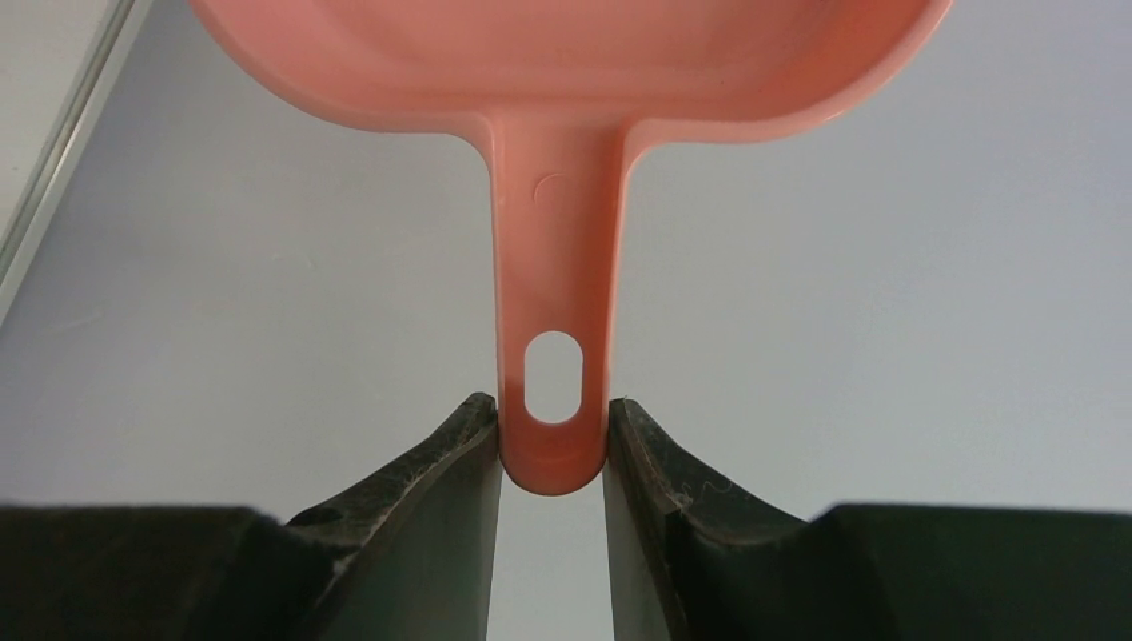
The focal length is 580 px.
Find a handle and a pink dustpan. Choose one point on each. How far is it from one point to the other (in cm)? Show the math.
Handle: pixel (555, 160), depth ≈ 11.6 cm
Pink dustpan: pixel (568, 80), depth ≈ 12.4 cm
Gap across the image ≈ 2.0 cm
Depth gap = 12.4 - 11.6 = 0.8 cm
Total distance = √(gap across the image² + depth gap²) = √(2.0² + 0.8²) = 2.2 cm
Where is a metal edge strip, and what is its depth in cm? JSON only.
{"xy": [119, 27], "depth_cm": 36.0}
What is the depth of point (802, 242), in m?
0.333
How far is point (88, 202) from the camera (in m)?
0.377
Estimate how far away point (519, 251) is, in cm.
12.2
